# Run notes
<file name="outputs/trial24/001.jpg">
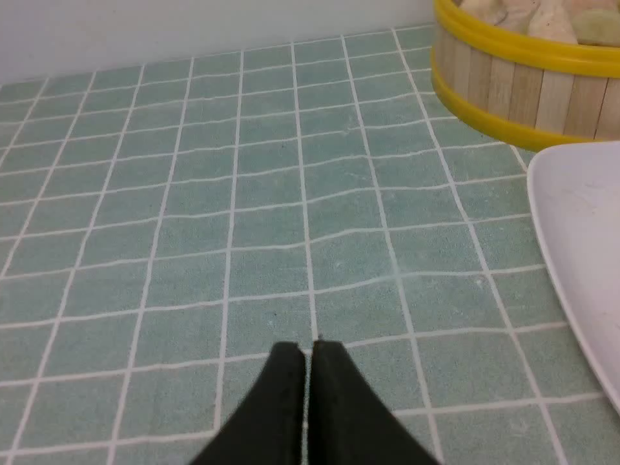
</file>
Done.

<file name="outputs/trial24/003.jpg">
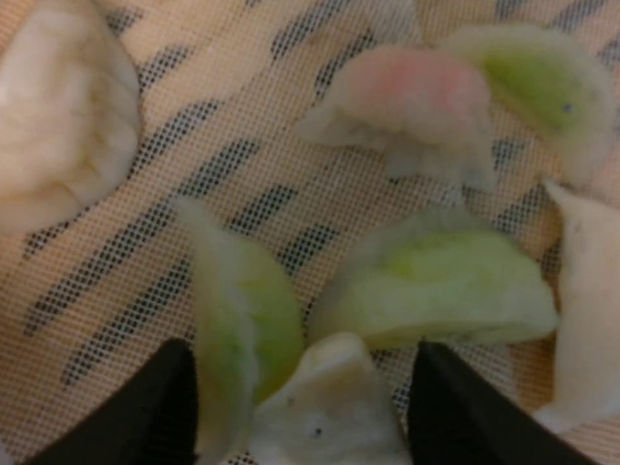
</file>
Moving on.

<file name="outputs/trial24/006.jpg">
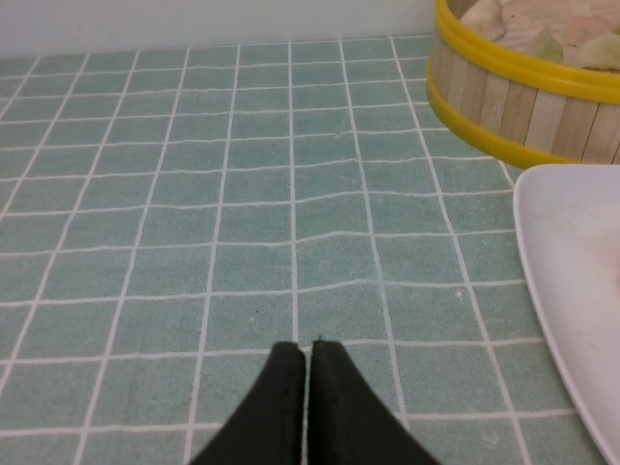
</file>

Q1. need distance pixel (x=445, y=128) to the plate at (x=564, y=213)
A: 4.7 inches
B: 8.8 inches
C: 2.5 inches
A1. A

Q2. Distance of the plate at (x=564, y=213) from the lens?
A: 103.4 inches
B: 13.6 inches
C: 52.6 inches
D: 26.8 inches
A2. B

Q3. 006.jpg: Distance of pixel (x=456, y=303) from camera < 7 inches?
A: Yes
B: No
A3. B

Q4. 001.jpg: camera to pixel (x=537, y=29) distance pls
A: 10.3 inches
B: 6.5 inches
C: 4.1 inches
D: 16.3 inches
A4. D

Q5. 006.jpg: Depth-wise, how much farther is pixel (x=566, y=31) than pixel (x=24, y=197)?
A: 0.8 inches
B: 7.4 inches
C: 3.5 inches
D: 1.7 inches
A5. C

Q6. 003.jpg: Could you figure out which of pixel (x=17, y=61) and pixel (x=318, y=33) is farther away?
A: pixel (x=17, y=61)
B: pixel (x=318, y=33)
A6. B

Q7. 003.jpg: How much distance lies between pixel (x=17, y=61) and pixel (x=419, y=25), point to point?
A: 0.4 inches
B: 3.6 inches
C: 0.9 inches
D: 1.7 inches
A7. B

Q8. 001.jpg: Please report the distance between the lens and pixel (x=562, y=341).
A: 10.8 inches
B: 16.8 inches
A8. A

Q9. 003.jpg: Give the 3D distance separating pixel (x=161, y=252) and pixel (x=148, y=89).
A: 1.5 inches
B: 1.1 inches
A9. A

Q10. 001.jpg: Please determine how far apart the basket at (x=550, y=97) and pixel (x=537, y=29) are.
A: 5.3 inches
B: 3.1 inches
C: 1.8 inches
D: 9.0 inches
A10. B

